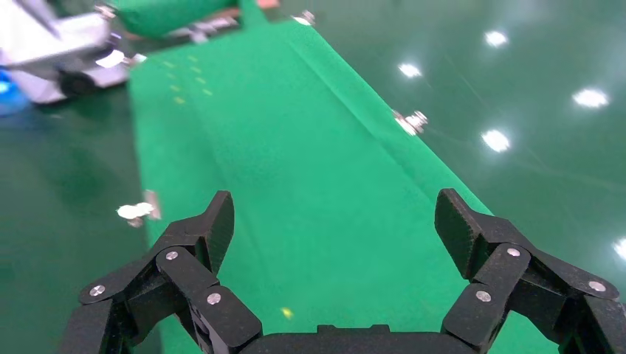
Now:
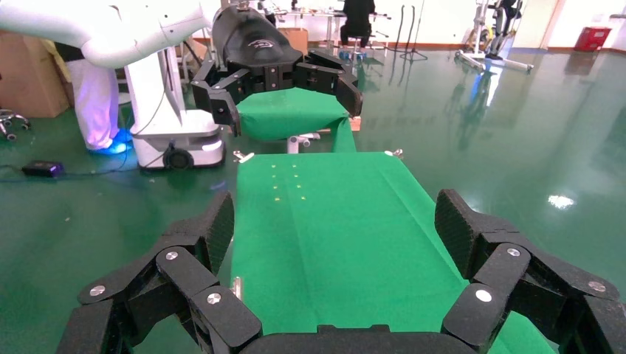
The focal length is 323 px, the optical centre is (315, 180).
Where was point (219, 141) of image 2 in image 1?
[116, 52]
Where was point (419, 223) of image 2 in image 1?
[333, 90]
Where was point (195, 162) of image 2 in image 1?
[100, 83]
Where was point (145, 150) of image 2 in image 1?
[29, 82]
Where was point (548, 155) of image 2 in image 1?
out of view
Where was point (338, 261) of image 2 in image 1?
[252, 150]
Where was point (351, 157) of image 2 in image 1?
[256, 34]
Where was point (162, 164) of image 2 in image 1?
[61, 95]
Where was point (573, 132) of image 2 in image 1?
out of view
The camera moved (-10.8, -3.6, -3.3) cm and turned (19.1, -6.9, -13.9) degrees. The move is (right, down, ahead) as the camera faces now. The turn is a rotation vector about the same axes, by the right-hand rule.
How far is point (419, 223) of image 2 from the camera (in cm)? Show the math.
Same point in image 1: (333, 90)
Lens distortion: small
Without the rotation = (333, 90) rotated by (-19.1, 6.9, 13.9) degrees = (379, 210)
Disparity in x = 379 − 419 = -40 px
Pixels from centre = 379 − 315 = 64 px
Depth = (focal length × move right − pixels from centre × move ahead) ÷ disparity = (323 × (-10.8) − 64 × (-3.3)) ÷ (-40) = (-3488.4 − (-211.2)) ÷ (-40) = -3277.2 ÷ (-40) = 81.9 cm
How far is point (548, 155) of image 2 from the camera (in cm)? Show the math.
Same point in image 1: out of view, so can't triangulate
Depth by eye ≈ 224.0 cm
